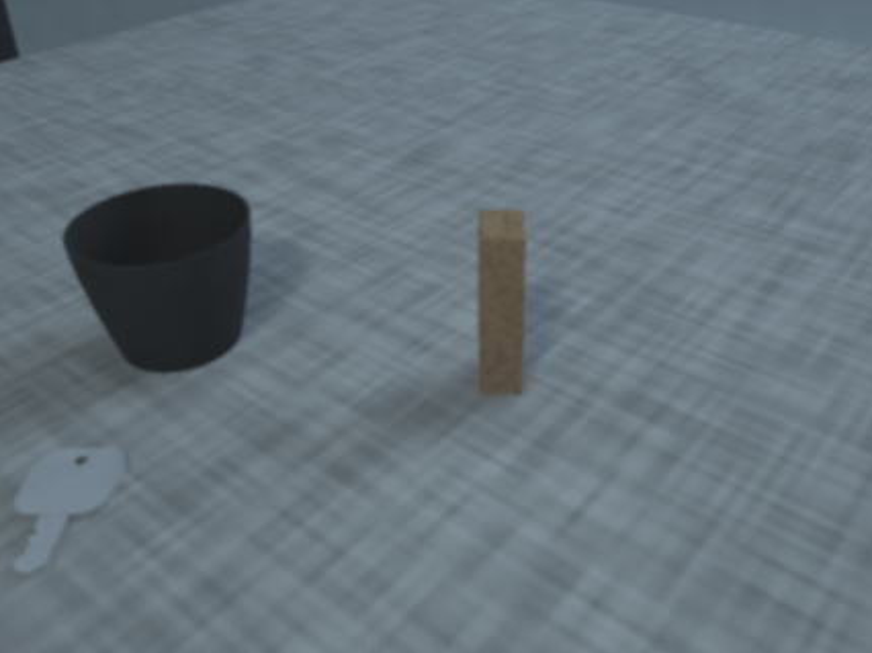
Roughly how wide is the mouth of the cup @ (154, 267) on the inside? 6.1 cm
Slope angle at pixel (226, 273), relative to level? 81°
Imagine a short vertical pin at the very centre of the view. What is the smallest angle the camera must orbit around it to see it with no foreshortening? 35°
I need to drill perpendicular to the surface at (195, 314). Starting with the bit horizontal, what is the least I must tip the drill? 11°
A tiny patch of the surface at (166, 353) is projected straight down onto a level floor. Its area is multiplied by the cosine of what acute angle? 76°
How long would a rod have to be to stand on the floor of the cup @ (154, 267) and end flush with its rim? 4.3 cm
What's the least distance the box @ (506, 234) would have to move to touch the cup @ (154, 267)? 8.1 cm
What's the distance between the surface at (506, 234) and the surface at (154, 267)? 11.2 cm
